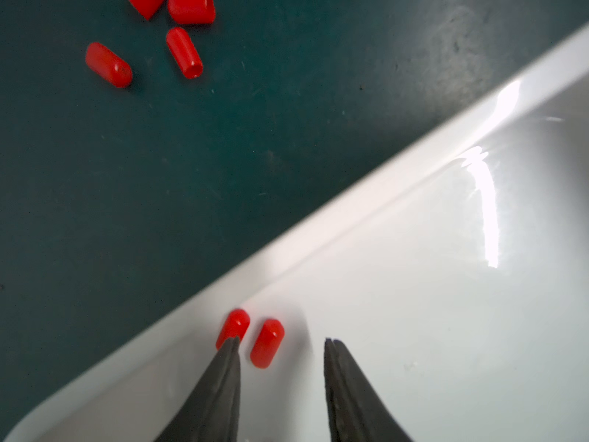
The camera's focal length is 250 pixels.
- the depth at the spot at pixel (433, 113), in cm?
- 10.2 cm.
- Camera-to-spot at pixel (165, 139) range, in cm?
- 10.9 cm.
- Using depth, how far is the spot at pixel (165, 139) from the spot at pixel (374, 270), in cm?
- 10.7 cm.
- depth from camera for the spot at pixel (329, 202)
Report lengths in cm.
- 10.8 cm.
